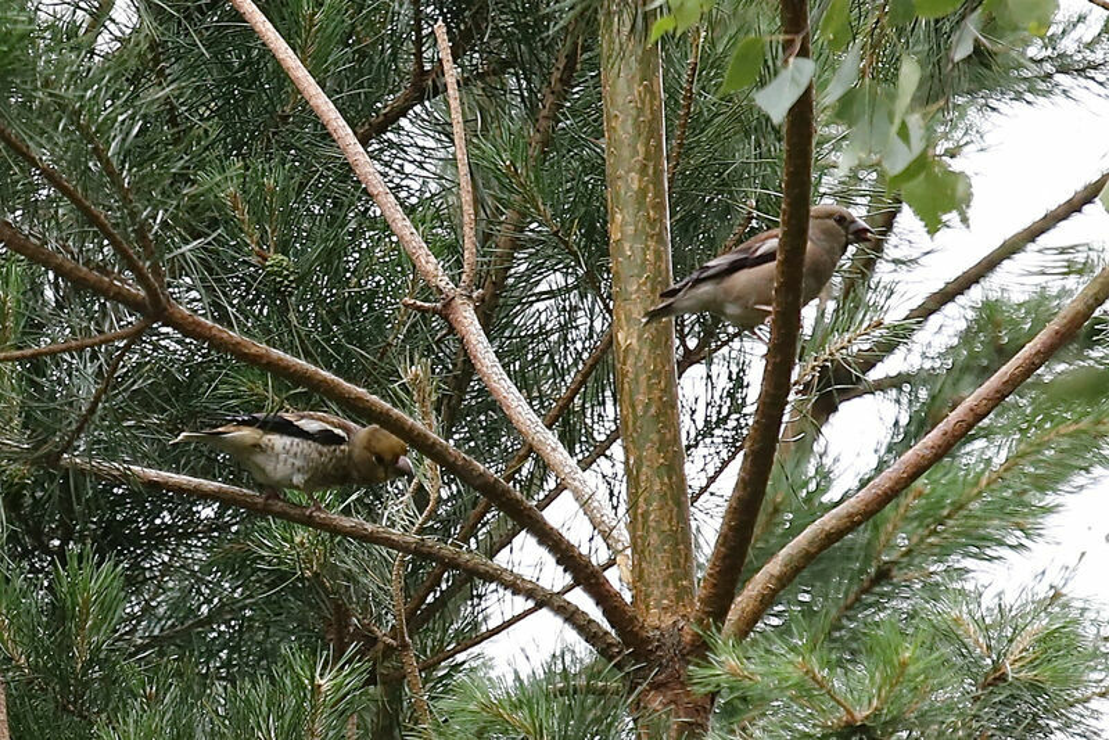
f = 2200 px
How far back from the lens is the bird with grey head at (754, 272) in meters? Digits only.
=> 1.53
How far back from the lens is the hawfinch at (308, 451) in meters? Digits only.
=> 1.69
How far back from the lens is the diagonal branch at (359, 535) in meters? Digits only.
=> 1.30
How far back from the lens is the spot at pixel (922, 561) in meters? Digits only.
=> 1.47
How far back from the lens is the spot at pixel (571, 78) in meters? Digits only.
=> 1.63
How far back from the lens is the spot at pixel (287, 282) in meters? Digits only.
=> 1.52
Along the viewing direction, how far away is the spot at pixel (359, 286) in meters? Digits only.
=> 1.59
